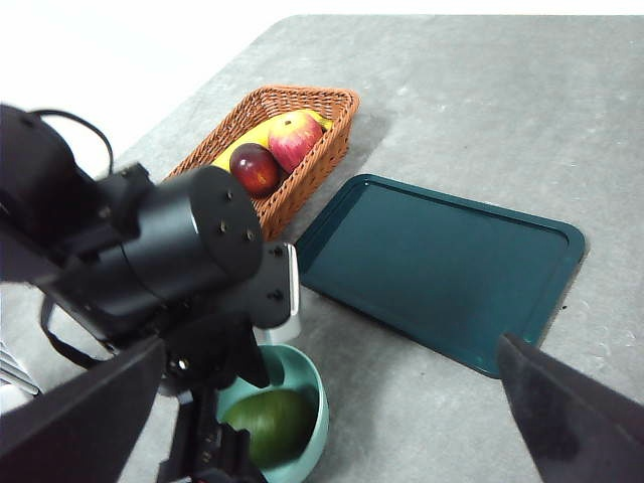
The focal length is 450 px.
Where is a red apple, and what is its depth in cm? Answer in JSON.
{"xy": [294, 135], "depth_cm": 53.7}
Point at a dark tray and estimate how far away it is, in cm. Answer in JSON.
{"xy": [457, 272], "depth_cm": 42.4}
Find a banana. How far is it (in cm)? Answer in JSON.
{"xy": [258, 135], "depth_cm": 59.5}
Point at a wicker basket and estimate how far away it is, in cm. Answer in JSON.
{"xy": [269, 101], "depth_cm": 66.1}
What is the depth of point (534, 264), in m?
0.40
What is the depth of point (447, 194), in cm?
48.6
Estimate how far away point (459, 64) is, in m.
0.64
